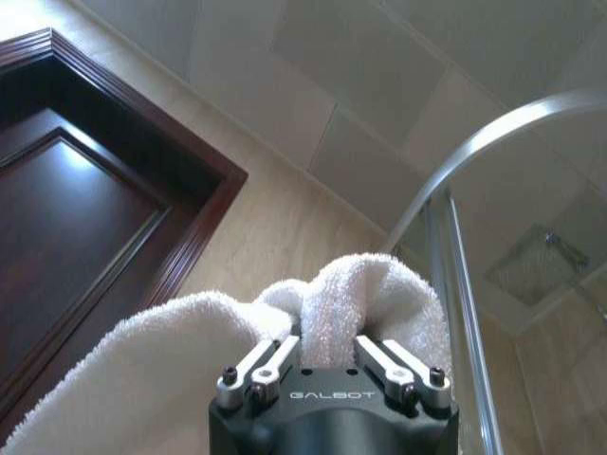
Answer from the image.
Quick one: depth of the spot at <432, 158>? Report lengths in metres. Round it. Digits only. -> 1.3
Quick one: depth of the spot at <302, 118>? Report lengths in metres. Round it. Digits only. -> 1.3
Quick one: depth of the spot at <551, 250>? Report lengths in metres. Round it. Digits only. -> 1.2
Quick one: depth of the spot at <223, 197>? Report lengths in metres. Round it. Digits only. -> 1.1
